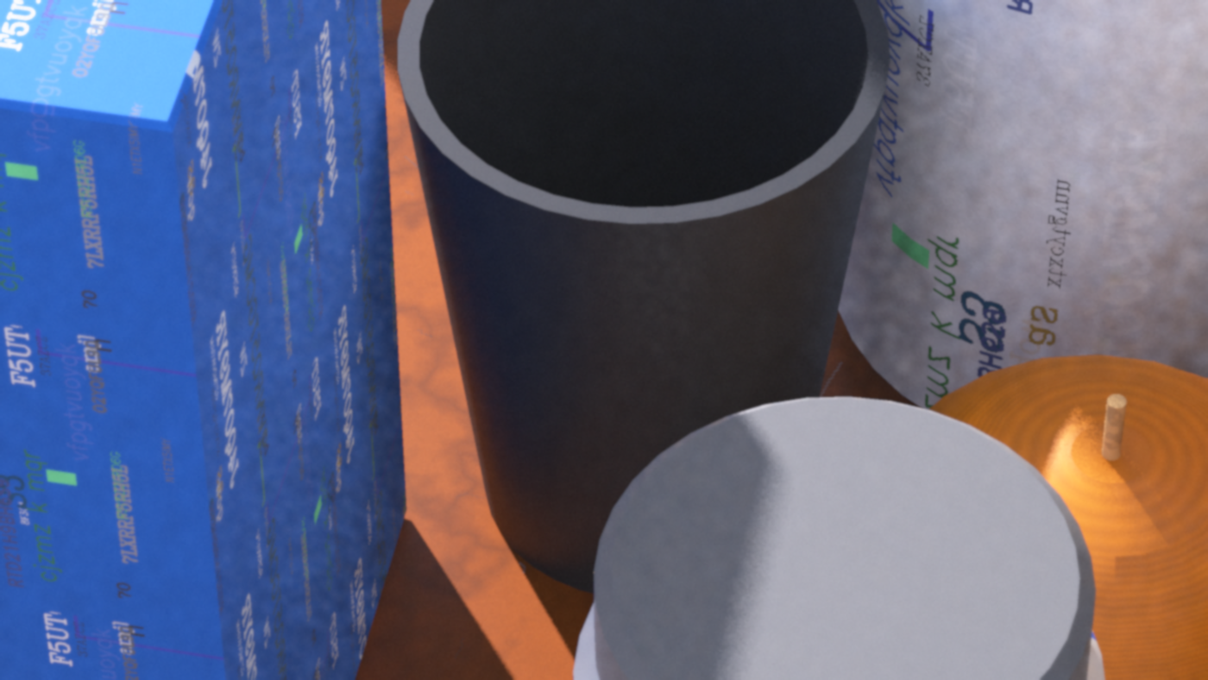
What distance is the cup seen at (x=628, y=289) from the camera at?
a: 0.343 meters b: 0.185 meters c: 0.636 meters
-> c
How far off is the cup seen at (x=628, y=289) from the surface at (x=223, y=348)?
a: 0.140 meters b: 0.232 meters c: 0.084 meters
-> c
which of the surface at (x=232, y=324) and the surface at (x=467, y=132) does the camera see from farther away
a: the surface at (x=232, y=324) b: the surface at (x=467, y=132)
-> b
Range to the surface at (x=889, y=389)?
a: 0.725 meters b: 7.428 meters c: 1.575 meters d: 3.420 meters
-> a
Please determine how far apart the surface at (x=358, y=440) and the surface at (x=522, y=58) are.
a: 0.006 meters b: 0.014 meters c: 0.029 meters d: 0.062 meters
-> d
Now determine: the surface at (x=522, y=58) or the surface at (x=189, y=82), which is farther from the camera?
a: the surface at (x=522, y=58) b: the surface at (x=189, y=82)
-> a
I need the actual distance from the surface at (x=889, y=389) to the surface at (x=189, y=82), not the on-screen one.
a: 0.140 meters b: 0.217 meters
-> b
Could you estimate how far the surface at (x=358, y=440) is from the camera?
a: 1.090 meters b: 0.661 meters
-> b
